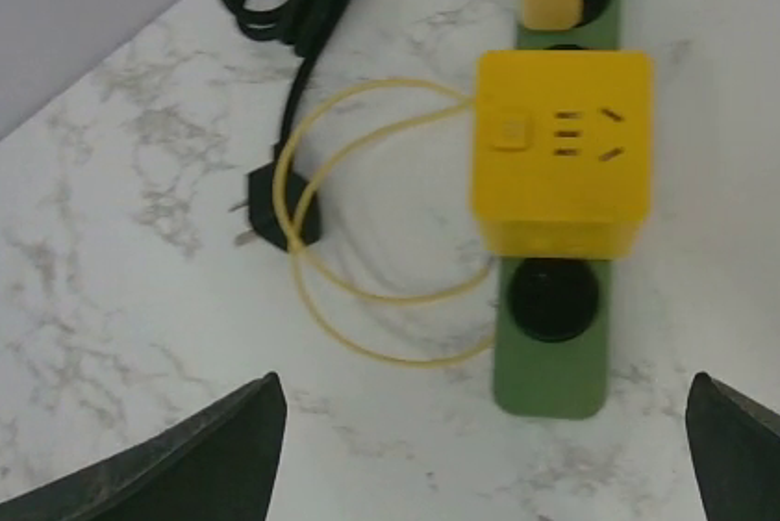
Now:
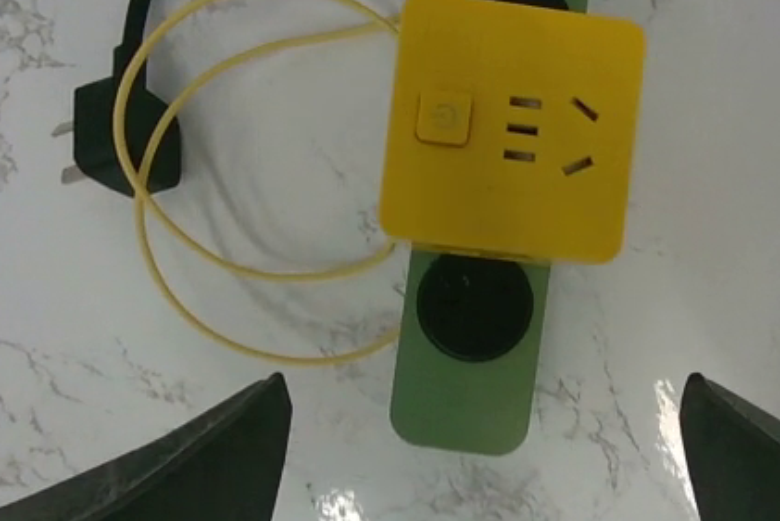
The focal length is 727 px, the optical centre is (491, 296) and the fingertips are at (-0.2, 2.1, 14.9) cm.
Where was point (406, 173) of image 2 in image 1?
[485, 172]
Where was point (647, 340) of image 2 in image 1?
[705, 325]
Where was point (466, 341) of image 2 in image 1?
[548, 326]
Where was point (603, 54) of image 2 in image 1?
[621, 76]
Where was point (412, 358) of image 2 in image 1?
[506, 349]
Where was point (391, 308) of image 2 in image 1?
[487, 320]
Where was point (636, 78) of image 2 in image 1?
[648, 88]
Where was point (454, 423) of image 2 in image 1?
[544, 395]
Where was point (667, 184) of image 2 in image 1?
[700, 198]
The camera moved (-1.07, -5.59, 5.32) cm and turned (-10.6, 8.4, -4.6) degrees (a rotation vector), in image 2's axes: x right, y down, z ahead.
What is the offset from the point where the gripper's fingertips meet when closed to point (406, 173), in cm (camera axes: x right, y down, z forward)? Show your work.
In image 1: (485, 172)
Lens distortion: small
With the camera's turn undone = (485, 172) rotated by (10.6, -8.4, 4.6) degrees = (391, 20)
Parallax in y = 20 - 173 = -153 px
Pixels from centre = 20 - 296 = -276 px
Depth = (focal length * move down - pixels from centre * move ahead) / parallax = (727 * (-5.59) - (-276) * 5.32) / (-153) = (-4063.93 - (-1468.32)) / (-153) = -2595.61 / (-153) = 17.0 cm
Right of the camera = (x - centre x) * depth / focal length = (406 - 491) * 17.0 / 727 = -2.0 cm
Down from the camera = (y - centre y) * depth / focal length = (173 - 296) * 17.0 / 727 = -2.9 cm
Offset = (right, down, depth) - fingertips = (-2.0, -2.9, 17.0) - (-0.2, 2.1, 14.9) = (-1.8, -5.0, 2.1) cm
Is that point where the fingertips would close? no
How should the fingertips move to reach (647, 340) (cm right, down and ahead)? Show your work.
In image 1: (705, 325)
Lens distortion: small
With the camera's turn undone = (705, 325) rotated by (10.6, -8.4, 4.6) degrees = (597, 203)
Parallax in y = 203 - 340 = -137 px
Pixels from centre = 203 - 296 = -93 px
Depth = (focal length * move down - pixels from centre * move ahead) / parallax = (727 * (-5.59) - (-93) * 5.32) / (-137) = (-4063.93 - (-494.76)) / (-137) = -3569.17 / (-137) = 26.1 cm
Right of the camera = (x - centre x) * depth / focal length = (647 - 491) * 26.1 / 727 = 5.6 cm
Down from the camera = (y - centre y) * depth / focal length = (340 - 296) * 26.1 / 727 = 1.6 cm
Offset = (right, down, depth) - fingertips = (5.6, 1.6, 26.1) - (-0.2, 2.1, 14.9) = (5.8, -0.5, 11.2) cm
Is that point where the fingertips would close? no
